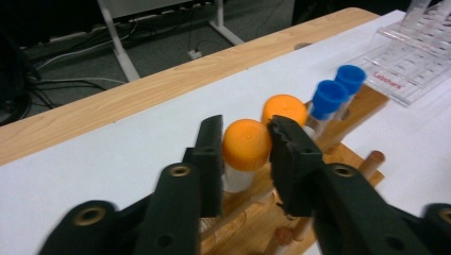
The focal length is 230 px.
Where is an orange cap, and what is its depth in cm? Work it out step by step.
Pixel: (246, 142)
Endpoints: (246, 119), (246, 170)
Span in the image = 170 − 119 = 51 px
Real span ≈ 1.9 cm
Depth = focal length × real span / span in the image = 230 × 1.9 / 51 = 8.6 cm
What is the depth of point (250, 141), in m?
0.085
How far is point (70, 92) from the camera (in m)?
1.307
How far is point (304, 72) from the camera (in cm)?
34.4
